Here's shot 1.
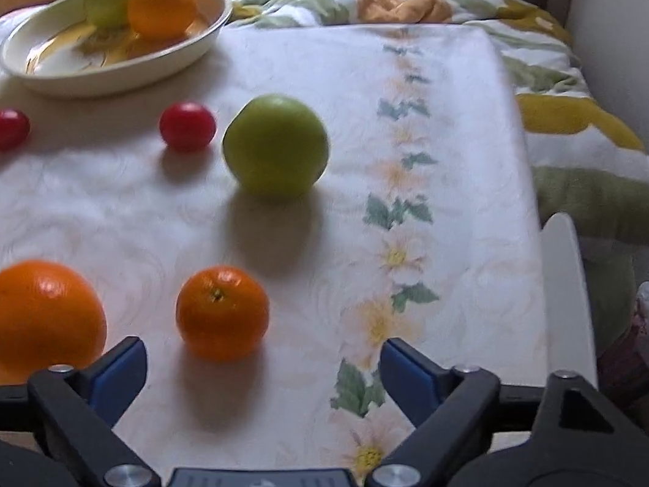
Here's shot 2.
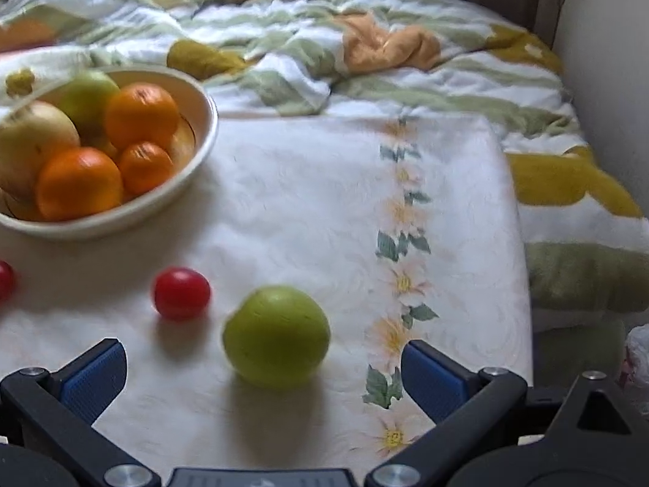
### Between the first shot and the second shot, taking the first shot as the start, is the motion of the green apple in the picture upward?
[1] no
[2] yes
1

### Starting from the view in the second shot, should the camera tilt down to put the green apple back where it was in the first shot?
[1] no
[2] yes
2

